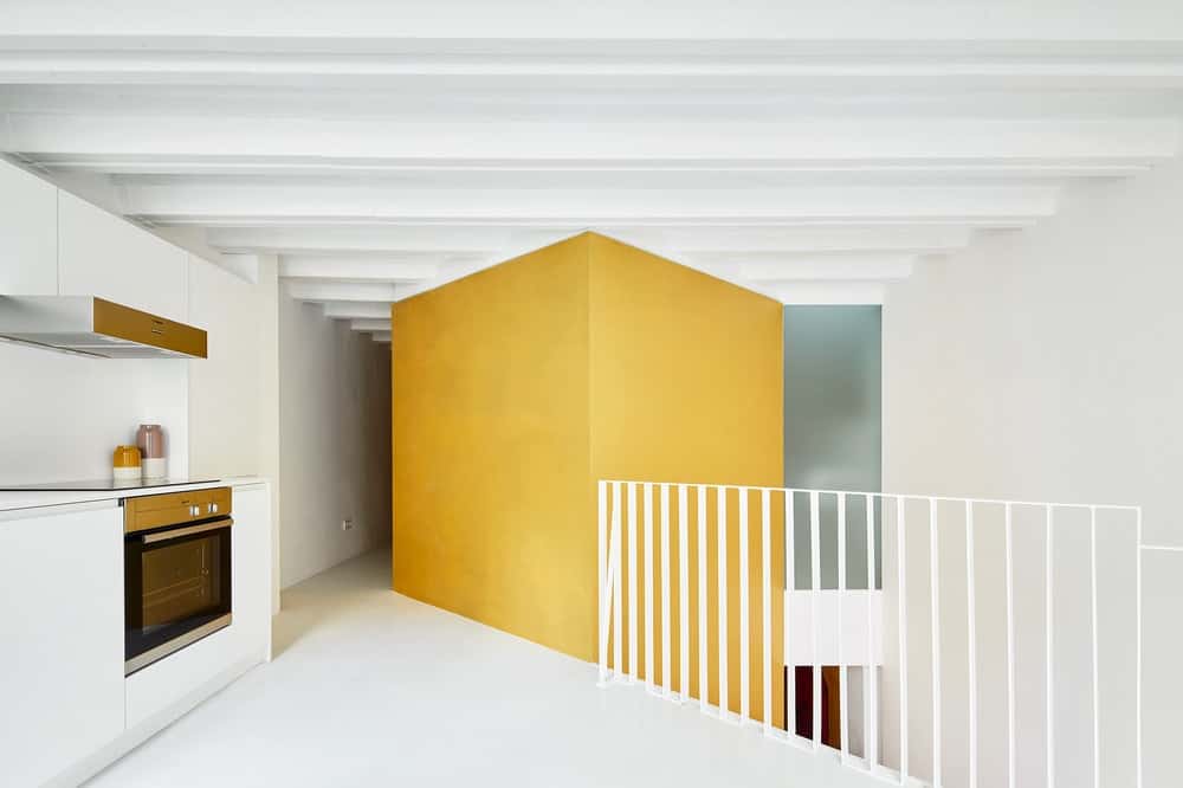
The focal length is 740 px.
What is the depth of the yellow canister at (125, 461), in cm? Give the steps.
Edges: (127, 444), (127, 481)
Physical span ≈ 18.2 cm
Apparent span = 481 − 444 = 37 px
Distance from the camera = focal length × physical span / apparent span = 740 × 18.2 / 37 = 364.0 cm
